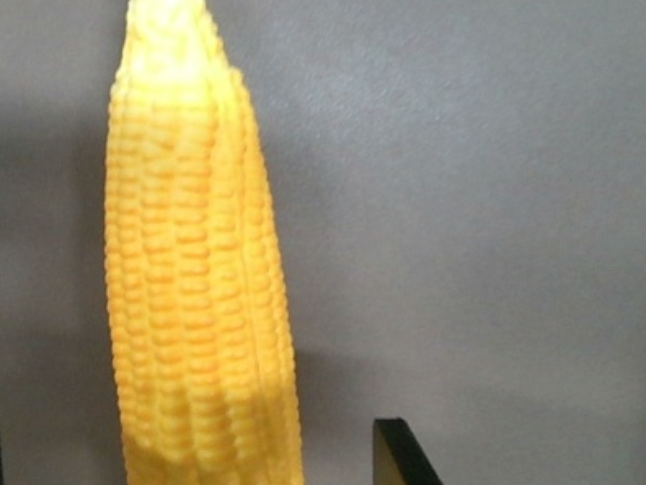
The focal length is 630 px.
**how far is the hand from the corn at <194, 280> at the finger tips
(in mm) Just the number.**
46

